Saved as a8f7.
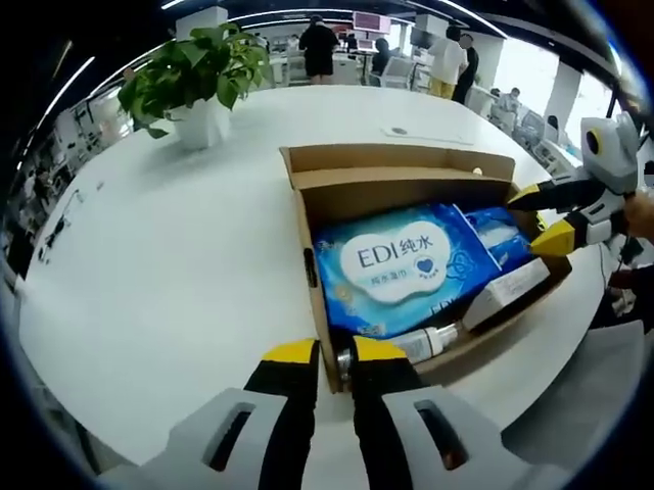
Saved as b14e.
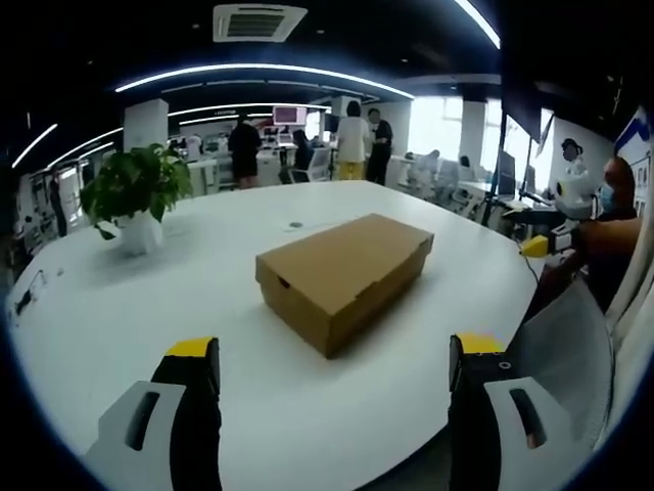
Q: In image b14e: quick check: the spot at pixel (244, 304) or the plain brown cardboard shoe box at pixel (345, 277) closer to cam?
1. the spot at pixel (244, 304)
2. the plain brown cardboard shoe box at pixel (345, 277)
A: 2
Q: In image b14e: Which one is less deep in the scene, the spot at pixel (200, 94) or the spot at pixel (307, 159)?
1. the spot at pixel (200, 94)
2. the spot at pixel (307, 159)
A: 2
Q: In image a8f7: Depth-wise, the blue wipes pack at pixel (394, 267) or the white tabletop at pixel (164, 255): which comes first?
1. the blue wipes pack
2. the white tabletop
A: 1
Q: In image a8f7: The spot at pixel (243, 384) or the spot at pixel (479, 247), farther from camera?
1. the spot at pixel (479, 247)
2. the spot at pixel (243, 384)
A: 1
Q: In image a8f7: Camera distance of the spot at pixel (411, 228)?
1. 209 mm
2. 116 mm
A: 1
